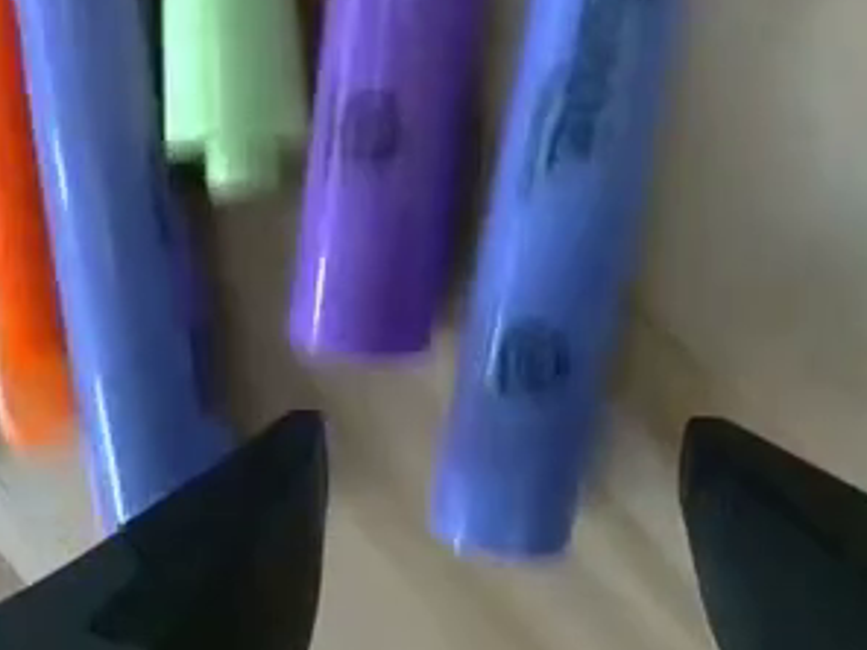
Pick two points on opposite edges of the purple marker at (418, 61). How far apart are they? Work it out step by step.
True span ≈ 1.8 cm
Edge pixels: (322, 50), (476, 69)
Span in the image = √((476 − 322)² + (69 − 50)²) = 155 px
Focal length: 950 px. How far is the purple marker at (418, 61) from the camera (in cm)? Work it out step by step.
Distance from the camera = focal length × true span / span in the image = 950 × 1.8 / 155 = 11.0 cm
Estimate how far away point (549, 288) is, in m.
0.11
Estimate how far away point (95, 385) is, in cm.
12.2
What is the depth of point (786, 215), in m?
0.12
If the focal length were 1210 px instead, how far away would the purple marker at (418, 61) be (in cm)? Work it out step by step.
Distance from the camera = focal length × true span / span in the image = 1210 × 1.8 / 155 = 14.1 cm
